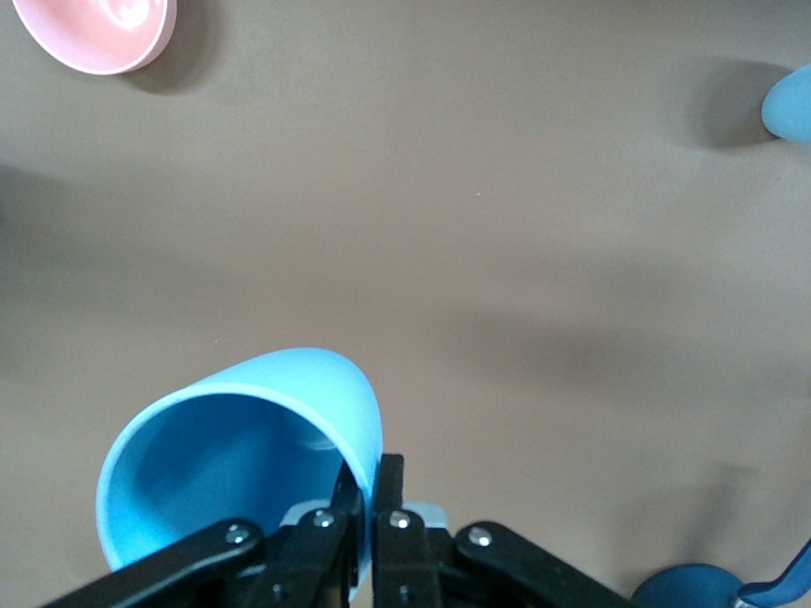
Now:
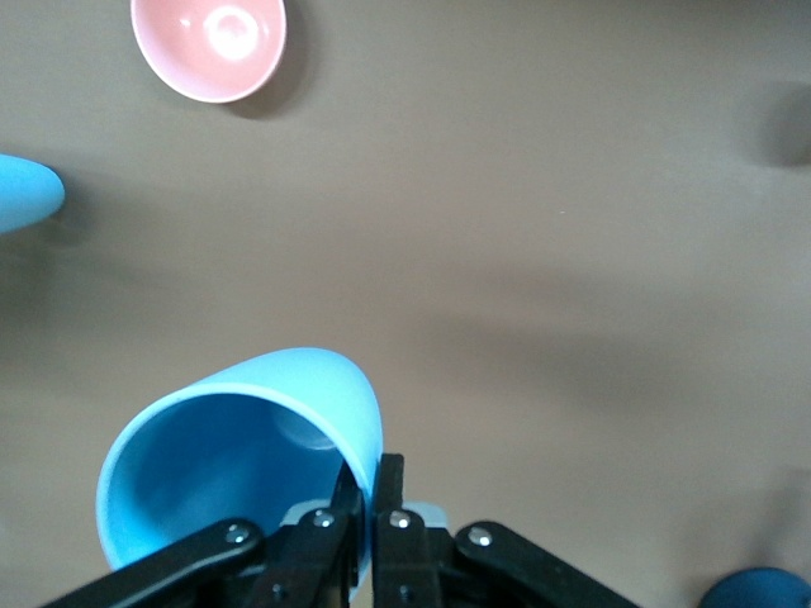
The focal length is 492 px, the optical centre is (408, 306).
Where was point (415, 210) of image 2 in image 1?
[325, 191]
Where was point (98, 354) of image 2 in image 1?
[15, 334]
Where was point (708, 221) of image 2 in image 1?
[634, 205]
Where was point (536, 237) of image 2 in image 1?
[453, 220]
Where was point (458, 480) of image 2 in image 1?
hidden
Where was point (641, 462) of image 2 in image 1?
[570, 456]
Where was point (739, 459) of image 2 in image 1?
[671, 454]
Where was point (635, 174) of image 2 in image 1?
[555, 154]
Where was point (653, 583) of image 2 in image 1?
hidden
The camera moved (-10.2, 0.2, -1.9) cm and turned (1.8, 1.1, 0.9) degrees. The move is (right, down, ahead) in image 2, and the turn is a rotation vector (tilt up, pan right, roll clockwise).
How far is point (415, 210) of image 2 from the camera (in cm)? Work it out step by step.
Same point in image 1: (325, 191)
Lens distortion: small
Corrected for the turn = (325, 191) rotated by (-1.8, -1.1, -0.9) degrees = (314, 208)
Shift in x = 314 - 415 = -101 px
Pixels from centre = 314 - 408 = -94 px
Depth = (focal length * move right - pixels from centre * move ahead) / shift = (492 * (-10.2) - (-94) * (-1.9)) / (-101) = (-5018.4 - 178.6) / (-101) = -5197 / (-101) = 51.5 cm
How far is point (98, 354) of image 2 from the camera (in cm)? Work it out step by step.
Same point in image 1: (15, 334)
Lens distortion: small
Corrected for the turn = (15, 334) rotated by (-1.8, -1.1, -0.9) degrees = (-1, 356)
Shift in x = -1 - 98 = -99 px
Pixels from centre = -1 - 408 = -409 px
Depth = (focal length * move right - pixels from centre * move ahead) / shift = (492 * (-10.2) - (-409) * (-1.9)) / (-99) = (-5018.4 - 777.1) / (-99) = -5795.5 / (-99) = 58.5 cm
